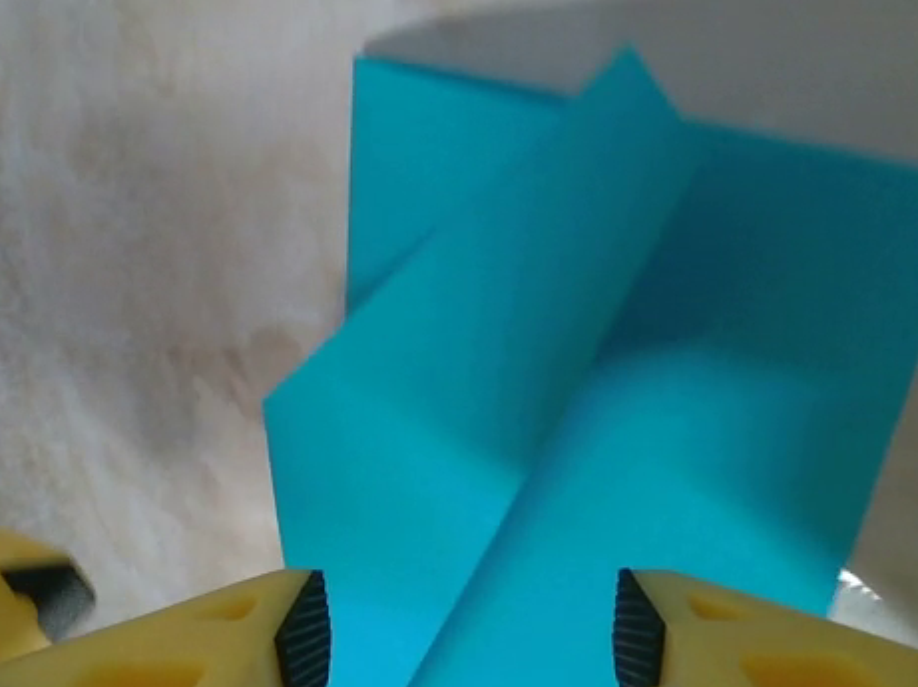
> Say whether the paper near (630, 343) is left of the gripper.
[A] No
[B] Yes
A
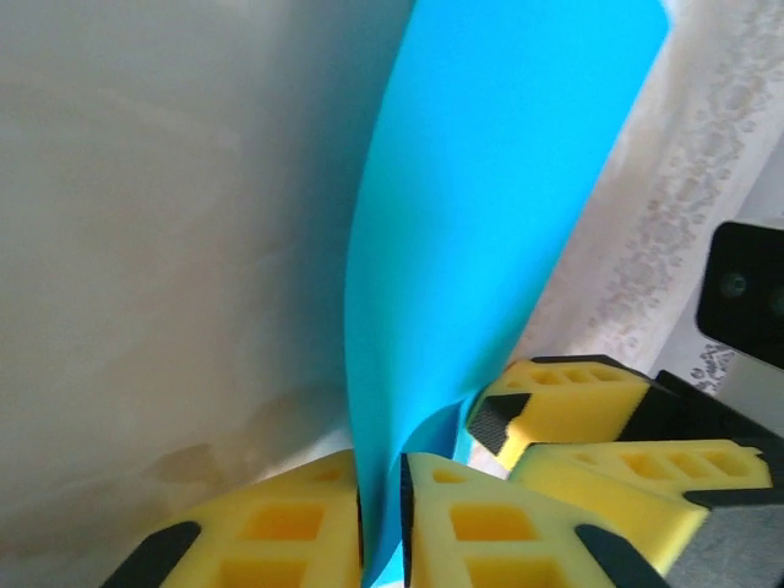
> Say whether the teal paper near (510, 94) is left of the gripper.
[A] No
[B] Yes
A
